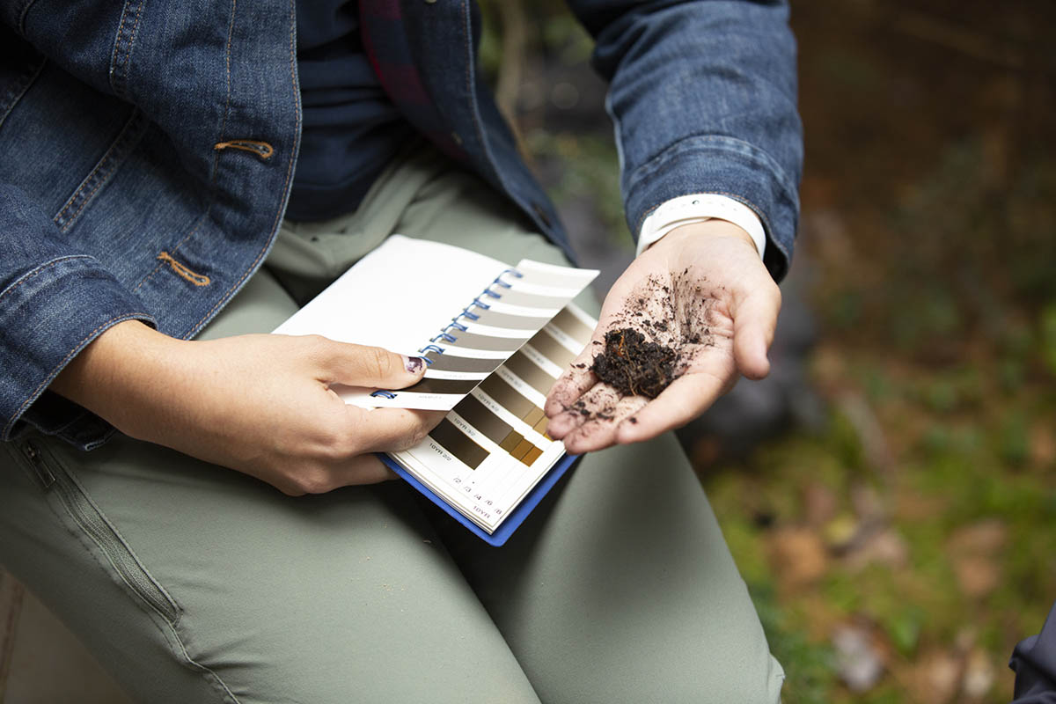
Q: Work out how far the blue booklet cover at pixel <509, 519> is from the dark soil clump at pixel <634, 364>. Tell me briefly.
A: Roughly 11.0 centimetres.
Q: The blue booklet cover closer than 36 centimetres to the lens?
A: no
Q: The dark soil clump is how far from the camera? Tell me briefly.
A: Somewhere near 54.9 centimetres.
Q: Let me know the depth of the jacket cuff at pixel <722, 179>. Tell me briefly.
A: About 60.6 centimetres.
